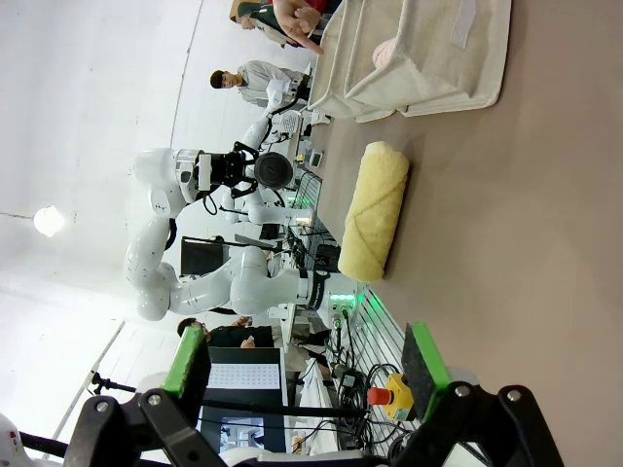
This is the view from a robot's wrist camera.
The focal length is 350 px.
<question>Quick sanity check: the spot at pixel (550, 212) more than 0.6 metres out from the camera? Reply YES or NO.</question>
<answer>NO</answer>
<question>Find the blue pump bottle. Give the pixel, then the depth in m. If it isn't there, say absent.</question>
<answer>absent</answer>
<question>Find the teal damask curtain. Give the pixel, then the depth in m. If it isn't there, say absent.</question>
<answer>absent</answer>
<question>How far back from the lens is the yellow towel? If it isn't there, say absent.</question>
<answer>~0.54 metres</answer>
